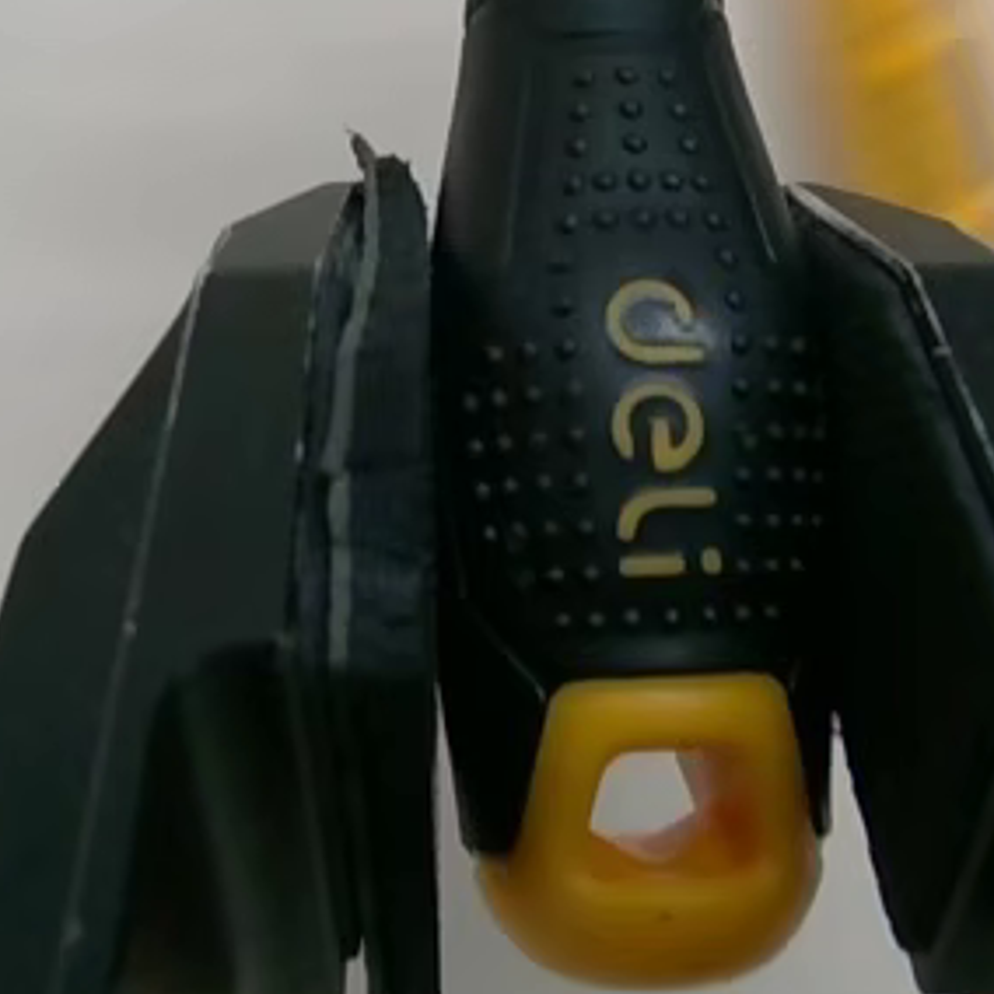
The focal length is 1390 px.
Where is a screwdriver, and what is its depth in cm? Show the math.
Location: (621, 320)
Edges: (440, 234), (794, 230)
Apparent span = sqrt((794 - 440)**2 + (234 - 230)**2) = 354 px
Physical span ~ 2.1 cm
Depth = focal length * physical span / apparent span = 1390 * 2.1 / 354 = 8.2 cm
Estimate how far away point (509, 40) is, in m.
0.088
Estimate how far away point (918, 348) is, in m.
0.068
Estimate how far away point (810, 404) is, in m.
0.076
